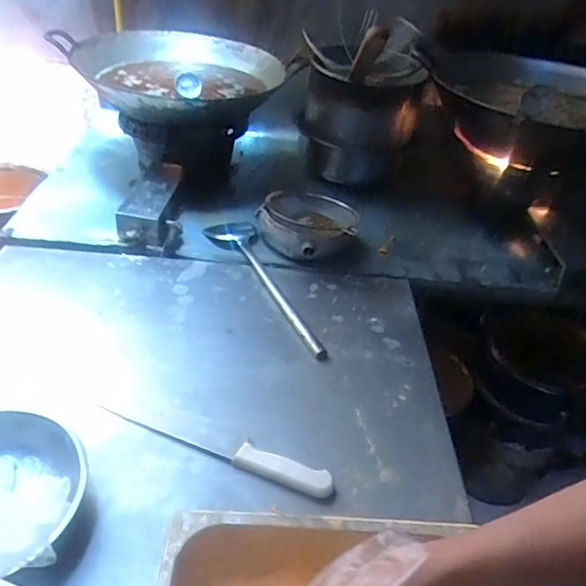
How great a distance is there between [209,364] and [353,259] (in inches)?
16.51

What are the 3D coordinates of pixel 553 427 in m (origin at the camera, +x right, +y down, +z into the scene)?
(0.725, 0.375, 1.495)

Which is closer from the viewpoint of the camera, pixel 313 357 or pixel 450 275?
pixel 313 357

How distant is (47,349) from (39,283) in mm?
187

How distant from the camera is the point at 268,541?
62.6 cm

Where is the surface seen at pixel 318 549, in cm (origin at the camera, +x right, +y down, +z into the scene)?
(3.0, 29.7, 62.1)

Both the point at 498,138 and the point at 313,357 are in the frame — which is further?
the point at 498,138

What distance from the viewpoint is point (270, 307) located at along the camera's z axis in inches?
39.48

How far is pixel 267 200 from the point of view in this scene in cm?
116.5

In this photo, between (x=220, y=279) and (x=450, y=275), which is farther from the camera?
(x=450, y=275)

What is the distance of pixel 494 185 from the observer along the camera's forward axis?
132.4 cm

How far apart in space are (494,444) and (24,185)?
159.6cm

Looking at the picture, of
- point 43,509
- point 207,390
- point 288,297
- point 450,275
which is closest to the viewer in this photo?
point 43,509

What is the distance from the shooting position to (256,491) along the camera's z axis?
68.3 centimetres

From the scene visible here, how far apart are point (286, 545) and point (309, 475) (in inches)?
3.61

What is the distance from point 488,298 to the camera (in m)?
1.175

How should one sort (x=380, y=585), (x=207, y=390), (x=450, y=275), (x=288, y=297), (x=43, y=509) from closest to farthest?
(x=380, y=585) → (x=43, y=509) → (x=207, y=390) → (x=288, y=297) → (x=450, y=275)

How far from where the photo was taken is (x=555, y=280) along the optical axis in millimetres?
1159

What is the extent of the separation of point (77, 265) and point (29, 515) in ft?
1.846

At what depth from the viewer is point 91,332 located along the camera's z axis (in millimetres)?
913

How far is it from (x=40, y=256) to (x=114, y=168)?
46.4 cm

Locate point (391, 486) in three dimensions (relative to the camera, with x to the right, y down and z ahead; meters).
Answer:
(0.130, 0.257, 0.711)

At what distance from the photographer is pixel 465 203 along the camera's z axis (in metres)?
1.344
